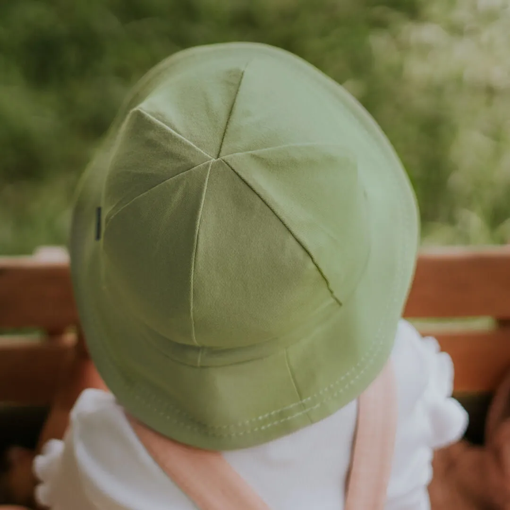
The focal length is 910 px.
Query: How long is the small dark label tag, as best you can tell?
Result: 0.9 inches.
